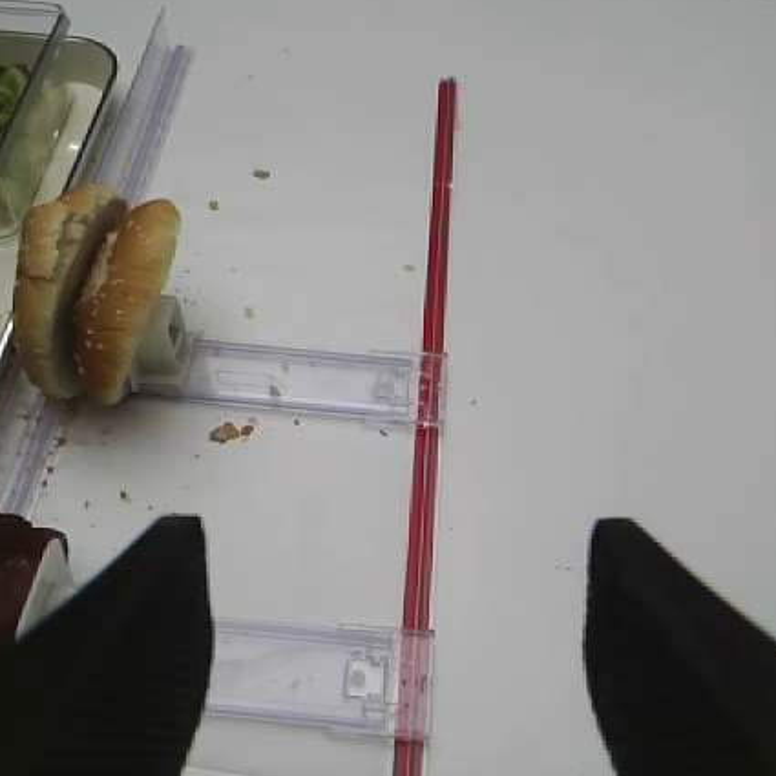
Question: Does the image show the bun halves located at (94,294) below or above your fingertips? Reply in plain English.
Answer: In the image, the bun halves located at (94,294) is above the fingertips.

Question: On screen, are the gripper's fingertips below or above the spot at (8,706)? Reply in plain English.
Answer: The gripper's fingertips appear above the spot at (8,706) in the shot.

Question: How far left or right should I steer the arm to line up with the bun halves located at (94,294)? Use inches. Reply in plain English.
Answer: To be in line with the bun halves located at (94,294), the fingertips should slide 4 inches left.

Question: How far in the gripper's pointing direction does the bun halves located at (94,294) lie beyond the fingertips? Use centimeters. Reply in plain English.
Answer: The gripper's remaining advance to be level with the bun halves located at (94,294) is 22 centimeters.

